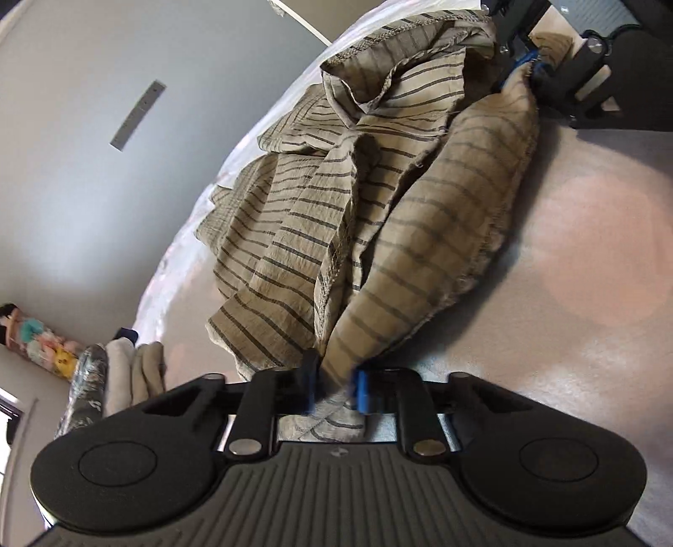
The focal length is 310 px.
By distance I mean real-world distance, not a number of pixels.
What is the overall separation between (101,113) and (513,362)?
1.932m

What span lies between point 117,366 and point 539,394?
0.463 meters

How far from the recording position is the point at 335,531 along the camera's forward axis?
0.126 feet

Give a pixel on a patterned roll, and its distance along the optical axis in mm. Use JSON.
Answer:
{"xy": [84, 391], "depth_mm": 258}

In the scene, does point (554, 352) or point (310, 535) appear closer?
point (310, 535)

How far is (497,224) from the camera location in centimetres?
10.6

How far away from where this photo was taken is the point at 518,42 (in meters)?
0.091

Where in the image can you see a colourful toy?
(42,341)

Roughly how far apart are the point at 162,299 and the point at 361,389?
0.661 meters

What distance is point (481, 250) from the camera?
0.106 metres

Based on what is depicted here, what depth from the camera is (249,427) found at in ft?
0.217

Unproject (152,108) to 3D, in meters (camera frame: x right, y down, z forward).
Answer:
(-1.000, -0.919, 1.261)

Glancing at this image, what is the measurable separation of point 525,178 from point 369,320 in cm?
9.8

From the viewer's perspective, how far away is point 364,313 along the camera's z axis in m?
0.105

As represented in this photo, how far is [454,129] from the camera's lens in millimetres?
116

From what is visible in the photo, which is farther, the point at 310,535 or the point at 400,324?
the point at 400,324

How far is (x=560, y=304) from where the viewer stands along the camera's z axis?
87 mm

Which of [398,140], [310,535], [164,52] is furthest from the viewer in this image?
[164,52]

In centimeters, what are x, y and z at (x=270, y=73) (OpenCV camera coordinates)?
(-38.4, -116.8, 144.8)
